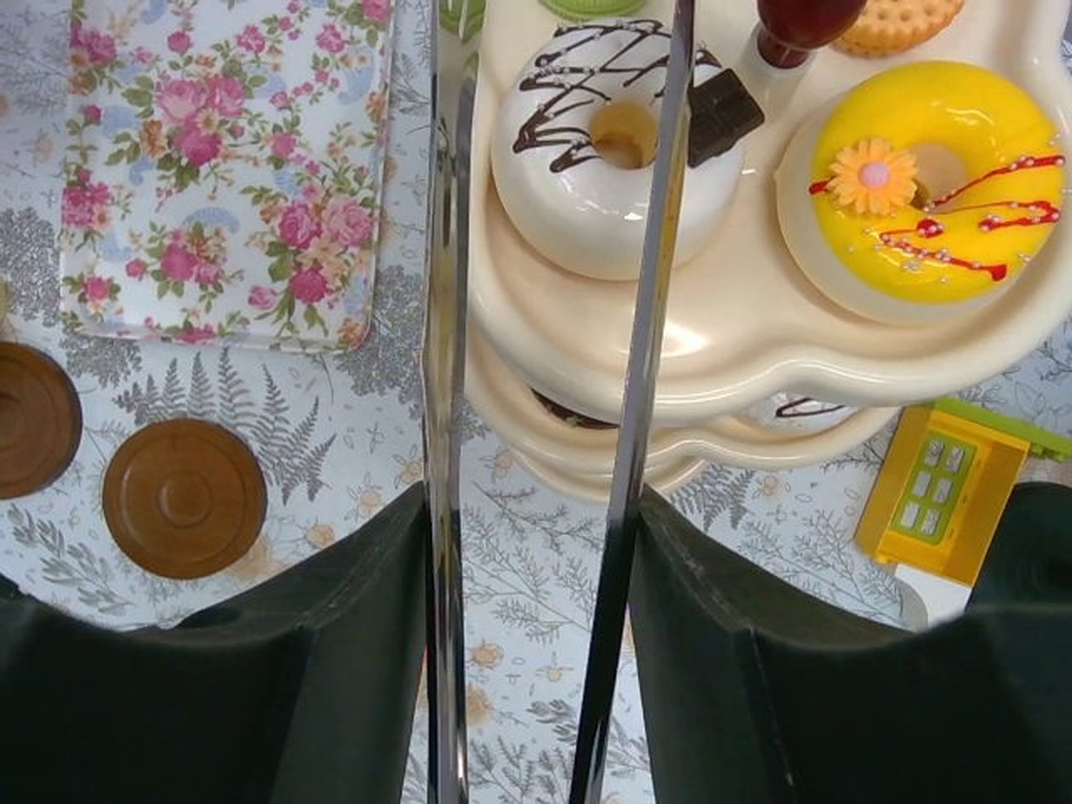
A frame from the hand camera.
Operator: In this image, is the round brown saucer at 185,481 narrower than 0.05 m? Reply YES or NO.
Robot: NO
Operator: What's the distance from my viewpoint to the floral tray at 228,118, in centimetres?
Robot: about 44 cm
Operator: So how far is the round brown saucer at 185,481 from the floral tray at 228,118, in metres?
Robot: about 0.25 m
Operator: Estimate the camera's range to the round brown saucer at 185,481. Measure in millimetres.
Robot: about 444 mm
